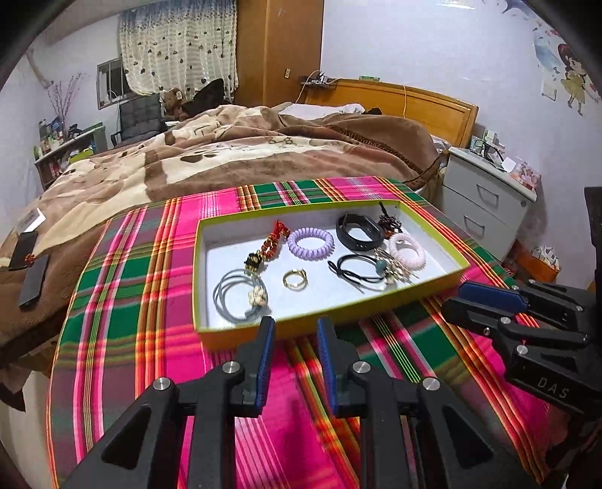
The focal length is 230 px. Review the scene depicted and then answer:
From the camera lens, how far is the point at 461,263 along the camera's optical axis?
22.1 cm

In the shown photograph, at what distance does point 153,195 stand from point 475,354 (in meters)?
0.682

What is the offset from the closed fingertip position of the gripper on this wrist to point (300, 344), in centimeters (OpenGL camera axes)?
(0.1, -3.0, -4.5)

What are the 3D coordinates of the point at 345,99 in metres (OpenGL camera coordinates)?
(0.356, 1.251, -1.415)

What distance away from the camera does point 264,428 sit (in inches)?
4.89

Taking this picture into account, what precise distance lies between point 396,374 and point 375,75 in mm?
1816

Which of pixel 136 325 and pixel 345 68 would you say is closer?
pixel 136 325

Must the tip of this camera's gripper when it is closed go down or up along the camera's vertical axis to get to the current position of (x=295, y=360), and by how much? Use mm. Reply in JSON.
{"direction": "down", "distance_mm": 39}

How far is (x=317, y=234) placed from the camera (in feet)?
0.913

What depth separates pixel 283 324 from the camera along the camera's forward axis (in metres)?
0.158

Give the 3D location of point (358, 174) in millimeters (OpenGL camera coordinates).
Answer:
(170, 254, -614)

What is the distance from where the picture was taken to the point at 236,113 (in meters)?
1.111

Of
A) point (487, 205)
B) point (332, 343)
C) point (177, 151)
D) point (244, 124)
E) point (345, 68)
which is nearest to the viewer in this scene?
point (332, 343)

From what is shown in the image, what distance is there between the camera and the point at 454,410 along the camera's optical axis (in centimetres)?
5.0

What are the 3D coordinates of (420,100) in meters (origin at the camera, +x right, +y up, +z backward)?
(0.717, 0.955, -0.962)

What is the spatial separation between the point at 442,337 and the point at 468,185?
0.814 metres

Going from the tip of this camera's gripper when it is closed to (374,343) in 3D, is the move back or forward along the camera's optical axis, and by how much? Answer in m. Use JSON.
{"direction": "forward", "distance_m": 0.048}

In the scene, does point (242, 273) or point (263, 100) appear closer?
point (242, 273)

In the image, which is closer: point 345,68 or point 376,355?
point 376,355

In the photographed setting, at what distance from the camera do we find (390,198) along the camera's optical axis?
39.3 cm

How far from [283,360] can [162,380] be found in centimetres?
11.2

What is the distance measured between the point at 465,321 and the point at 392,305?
0.275ft

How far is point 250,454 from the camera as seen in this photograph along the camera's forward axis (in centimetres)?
10.9

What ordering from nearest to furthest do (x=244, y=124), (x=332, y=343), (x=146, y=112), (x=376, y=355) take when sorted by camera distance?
(x=332, y=343) < (x=376, y=355) < (x=244, y=124) < (x=146, y=112)

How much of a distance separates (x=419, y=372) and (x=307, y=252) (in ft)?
0.537

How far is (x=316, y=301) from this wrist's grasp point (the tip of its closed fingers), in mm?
80

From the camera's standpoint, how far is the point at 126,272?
218mm
